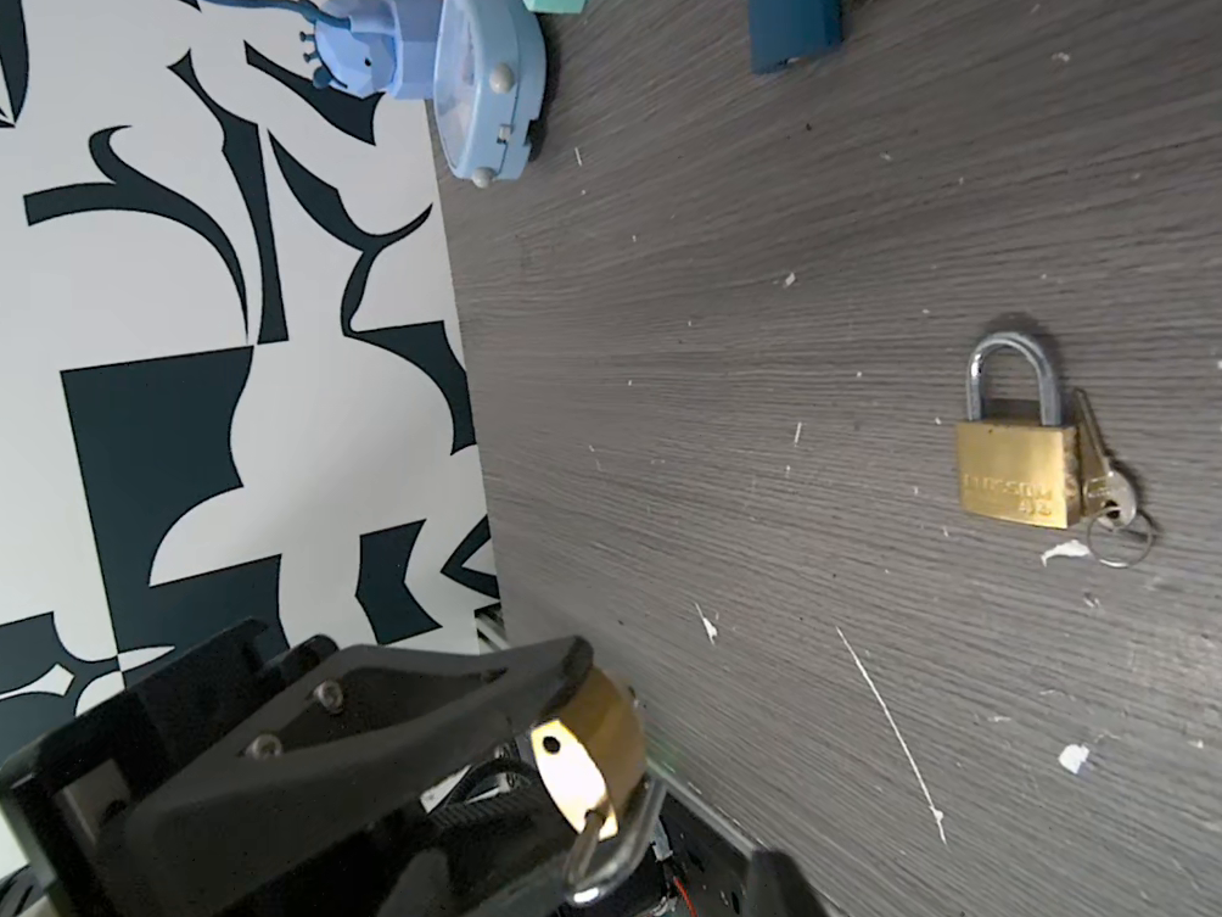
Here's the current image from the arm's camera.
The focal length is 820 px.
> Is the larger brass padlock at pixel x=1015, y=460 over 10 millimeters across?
yes
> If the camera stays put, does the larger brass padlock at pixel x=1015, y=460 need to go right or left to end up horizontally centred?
left
